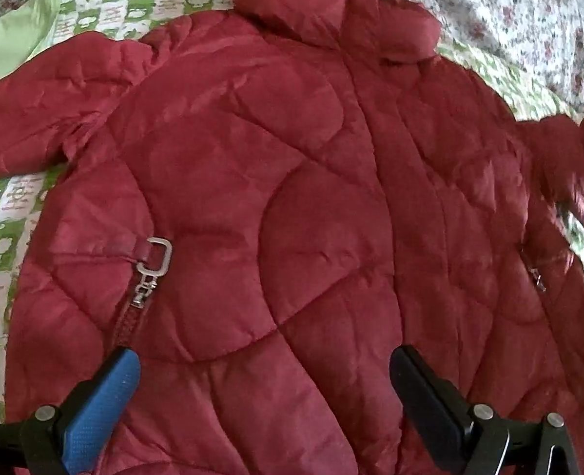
Let me know the depth of the surface at [249, 255].
The depth is 15.1 cm.
How much farther off is the red quilted jacket at [289, 245] than the surface at [300, 405]?
I'd say 3.1 cm.
Let me know the depth of the surface at [467, 300].
It's 15.4 cm away.
